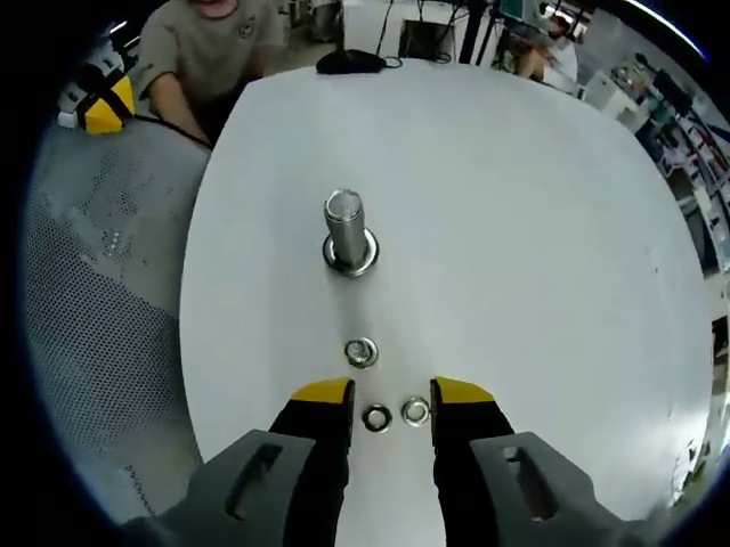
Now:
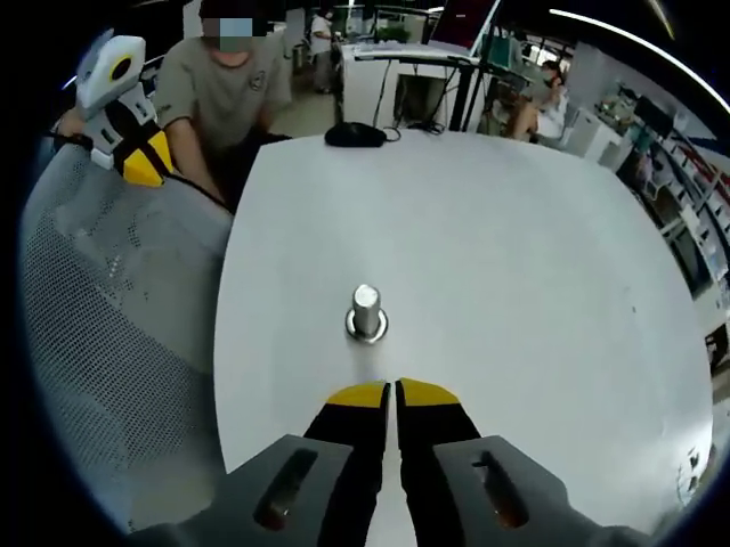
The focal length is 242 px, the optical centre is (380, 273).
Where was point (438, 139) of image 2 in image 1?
[444, 68]
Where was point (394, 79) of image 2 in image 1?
[397, 23]
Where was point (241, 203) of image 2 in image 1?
[221, 137]
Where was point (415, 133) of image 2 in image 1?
[419, 62]
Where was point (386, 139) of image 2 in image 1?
[385, 65]
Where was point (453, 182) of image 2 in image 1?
[460, 106]
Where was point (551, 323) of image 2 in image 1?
[575, 268]
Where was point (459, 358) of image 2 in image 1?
[469, 299]
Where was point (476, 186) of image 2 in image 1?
[486, 112]
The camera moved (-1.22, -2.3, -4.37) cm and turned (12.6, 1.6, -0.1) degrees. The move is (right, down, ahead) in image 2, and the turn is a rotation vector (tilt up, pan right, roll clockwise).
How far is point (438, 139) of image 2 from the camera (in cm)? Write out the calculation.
In image 1: (444, 68)
Lens distortion: too large to triangulate
Depth ≈ 43.5 cm
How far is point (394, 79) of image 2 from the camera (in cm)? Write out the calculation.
In image 1: (397, 23)
Lens distortion: too large to triangulate
Depth ≈ 158.9 cm
